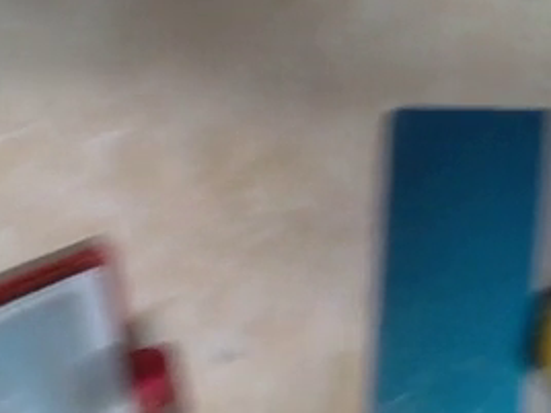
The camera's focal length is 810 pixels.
Input: Find the real distance, not the image one, between point (311, 40) and the blue card @ (465, 352).
(A) 502 millimetres
(B) 238 millimetres
Output: (B) 238 millimetres
Input: Point (175, 91) or the blue card @ (465, 352), which one's closer?
(A) point (175, 91)
(B) the blue card @ (465, 352)
Output: (B) the blue card @ (465, 352)
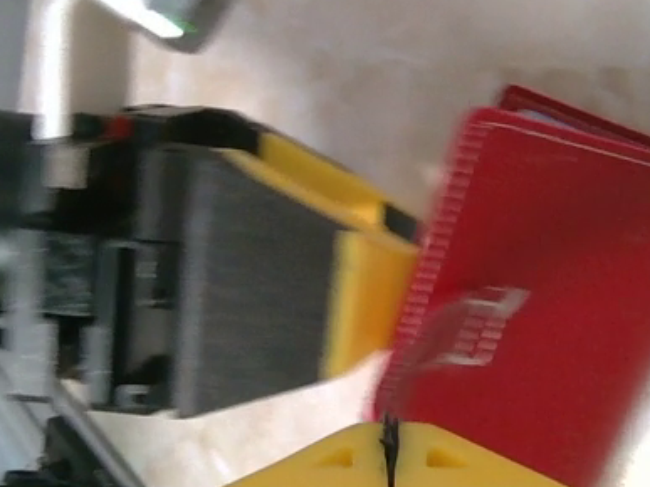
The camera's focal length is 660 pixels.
Input: Find the real distance, not the image one, between point (590, 418) and the wallet @ (575, 288).
(A) 40 millimetres
(B) 21 millimetres
Output: (A) 40 millimetres
